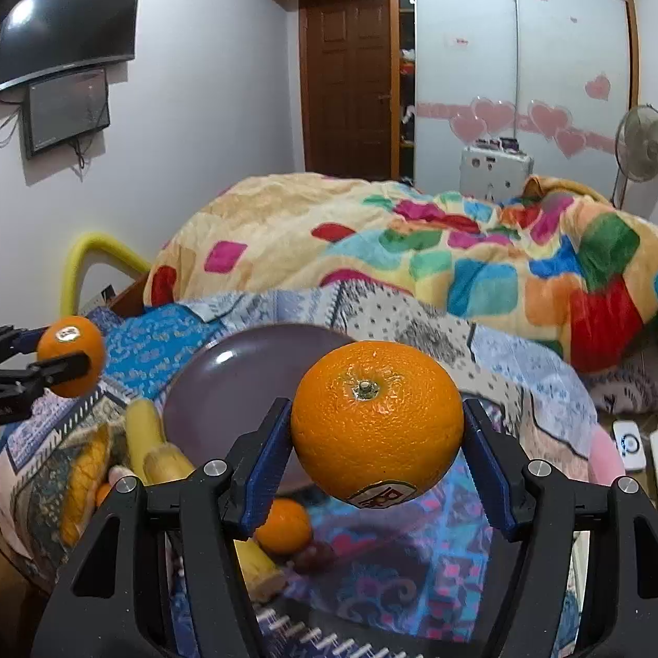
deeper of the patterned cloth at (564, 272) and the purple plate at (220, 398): the patterned cloth
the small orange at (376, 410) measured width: 5.6 cm
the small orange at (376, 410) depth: 9.3 cm
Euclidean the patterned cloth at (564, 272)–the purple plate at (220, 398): 56.5 cm
